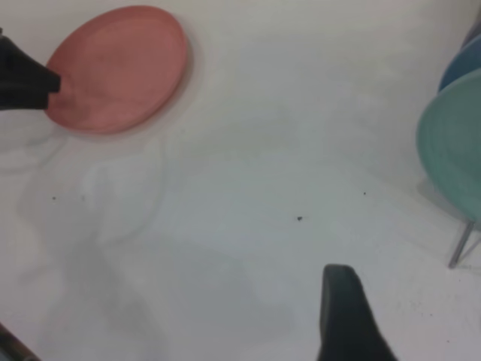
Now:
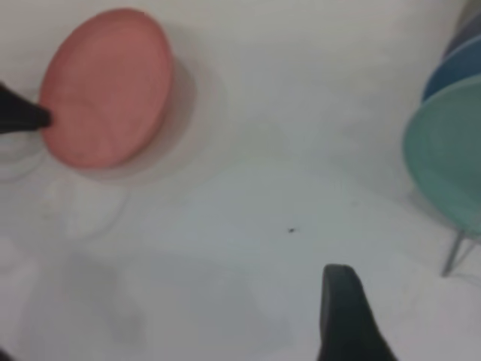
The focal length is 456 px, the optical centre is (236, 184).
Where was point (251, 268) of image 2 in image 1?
[257, 253]
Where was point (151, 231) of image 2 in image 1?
[159, 212]
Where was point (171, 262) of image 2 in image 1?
[178, 243]
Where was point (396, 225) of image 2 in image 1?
[405, 215]
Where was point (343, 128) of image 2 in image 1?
[355, 117]
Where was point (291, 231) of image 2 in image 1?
[299, 217]
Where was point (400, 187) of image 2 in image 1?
[410, 178]
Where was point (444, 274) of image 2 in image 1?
[451, 266]
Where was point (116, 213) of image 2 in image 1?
[125, 193]
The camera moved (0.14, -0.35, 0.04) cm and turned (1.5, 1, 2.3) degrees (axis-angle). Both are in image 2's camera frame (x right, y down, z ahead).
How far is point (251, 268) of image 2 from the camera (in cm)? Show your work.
Same point in image 1: (257, 253)
Lens distortion: small
With the camera's turn undone = (257, 253) rotated by (-1.5, -1, -2.3) degrees = (252, 264)
Disparity in y = 264 - 268 = -4 px, too small to triangulate
Estimated depth ≈ 43.4 cm
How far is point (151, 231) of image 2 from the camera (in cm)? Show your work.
Same point in image 1: (159, 212)
Lens distortion: small
With the camera's turn undone = (159, 212) rotated by (-1.5, -1, -2.3) degrees = (152, 227)
Disparity in y = 227 - 231 = -4 px, too small to triangulate
Estimated depth ≈ 48.4 cm
